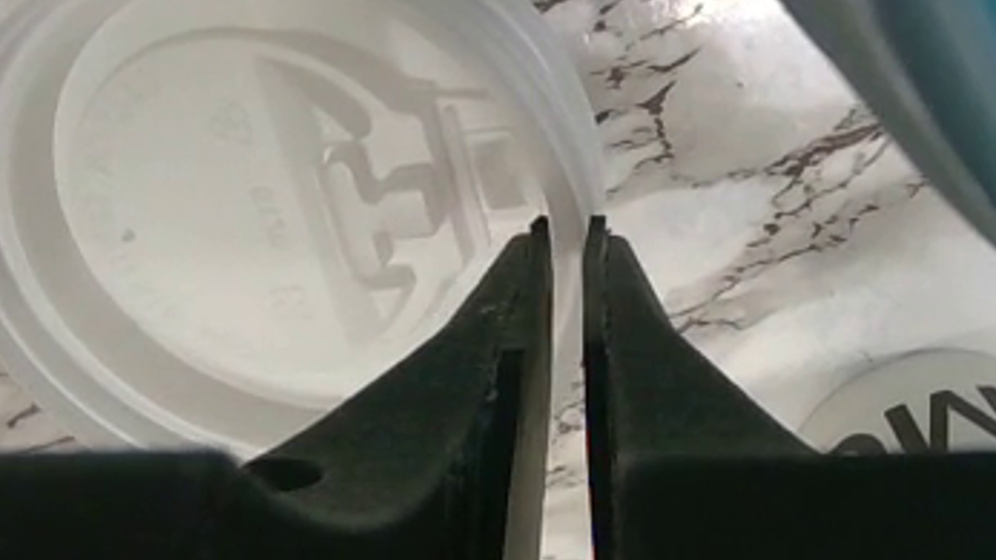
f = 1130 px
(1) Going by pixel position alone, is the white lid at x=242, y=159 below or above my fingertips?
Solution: above
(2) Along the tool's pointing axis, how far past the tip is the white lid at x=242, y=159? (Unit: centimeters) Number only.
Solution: 2.7
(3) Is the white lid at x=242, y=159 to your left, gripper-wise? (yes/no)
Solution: yes
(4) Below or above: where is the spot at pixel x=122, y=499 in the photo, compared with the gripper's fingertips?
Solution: below
